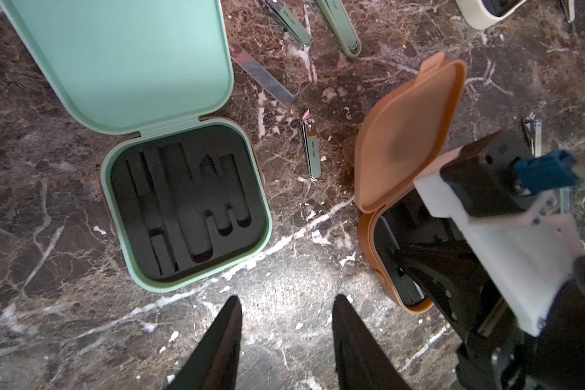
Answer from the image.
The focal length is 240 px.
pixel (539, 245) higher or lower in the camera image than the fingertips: higher
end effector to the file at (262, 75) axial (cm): 16.6
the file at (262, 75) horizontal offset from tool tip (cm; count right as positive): -2.0
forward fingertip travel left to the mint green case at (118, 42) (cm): 9.9
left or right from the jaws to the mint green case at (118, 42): left
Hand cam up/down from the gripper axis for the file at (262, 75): up
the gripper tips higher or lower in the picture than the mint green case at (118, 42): lower
